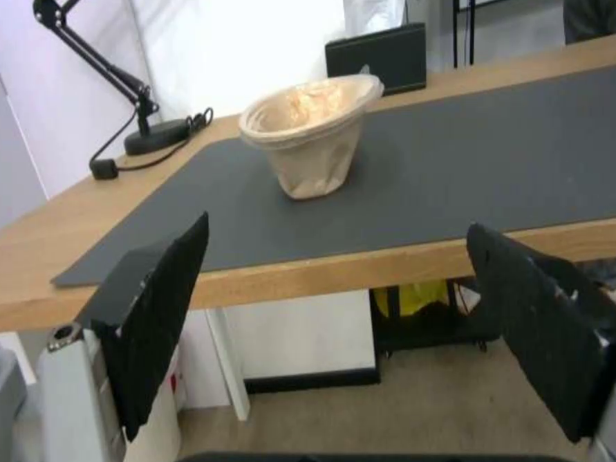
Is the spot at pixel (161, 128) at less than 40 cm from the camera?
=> no
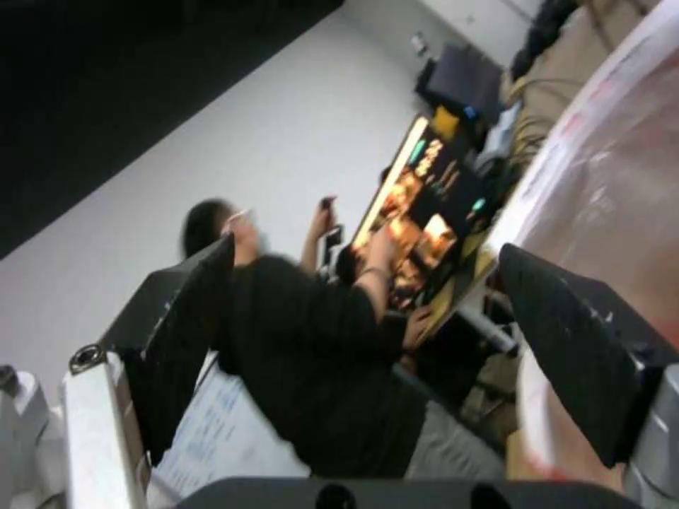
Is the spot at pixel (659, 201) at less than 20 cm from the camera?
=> no
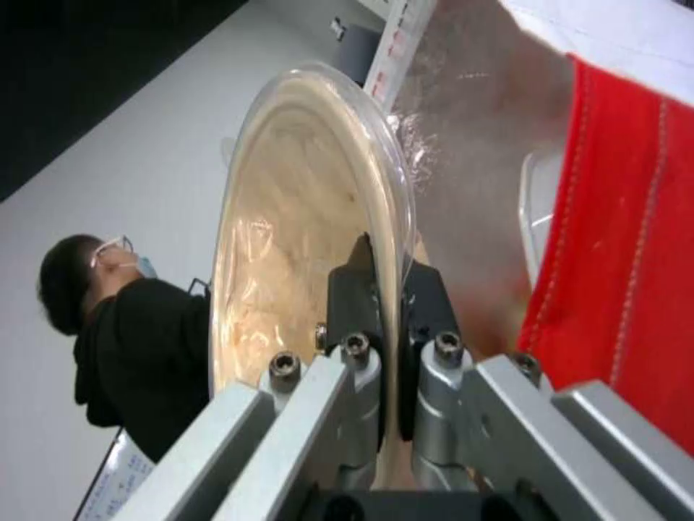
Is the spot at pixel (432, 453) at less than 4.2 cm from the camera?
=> no
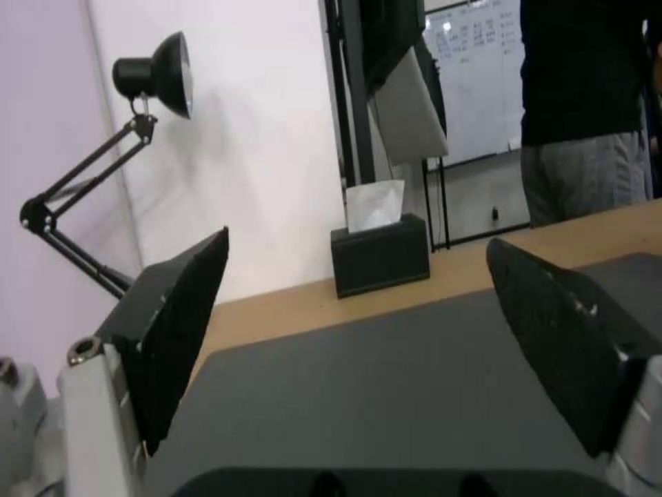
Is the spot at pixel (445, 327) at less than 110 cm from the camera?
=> yes
